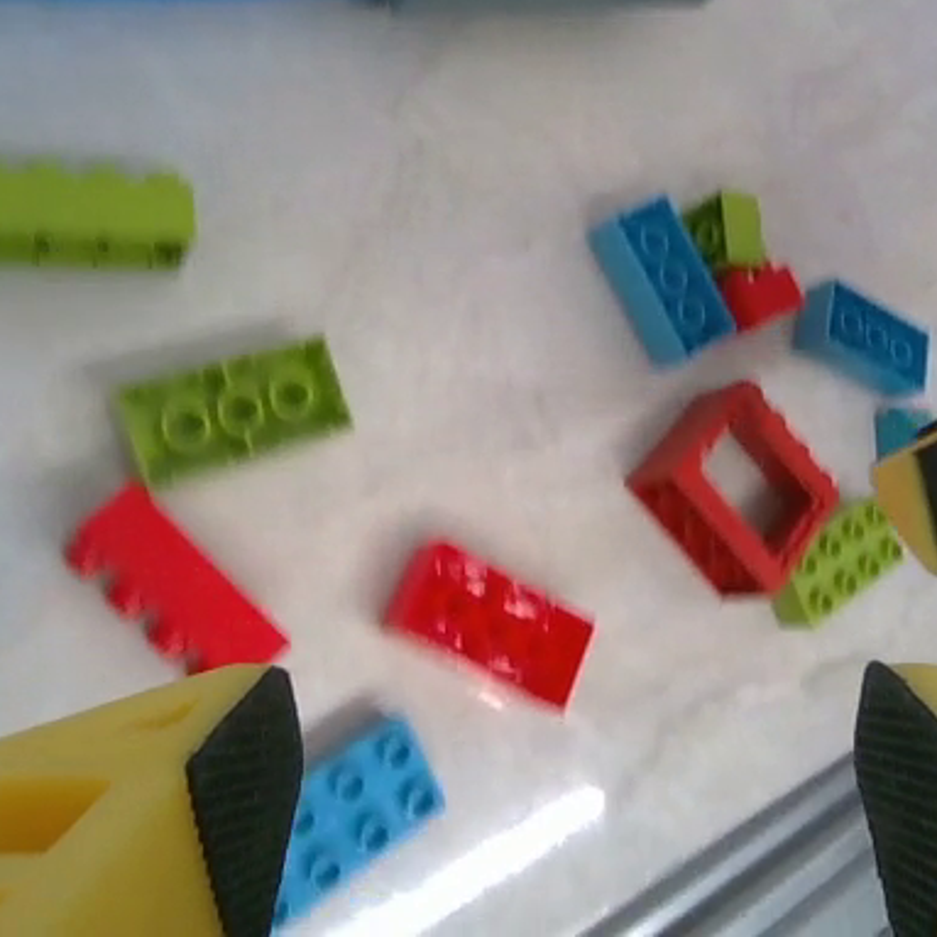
<question>Going left to right through the image, is the lime three-stud brick seen at (223, 412) the first of the lime green brick seen at (855, 551) and the lime three-stud brick seen at (223, 412) you would count?</question>
<answer>yes</answer>
<question>Would the lime three-stud brick seen at (223, 412) be in the half of this photo touching the neighbouring image if the neighbour went on the right?</question>
<answer>no</answer>
<question>If tape were laid horizontally from the left edge of the picture, which would it reach only using more tape, the lime green brick seen at (855, 551) or the red lego seen at (206, 625)?</question>
<answer>the lime green brick</answer>
<question>If the gripper moves right in the camera's view, relative to the red lego seen at (206, 625) is it heading toward it or away from it?</question>
<answer>away from it</answer>
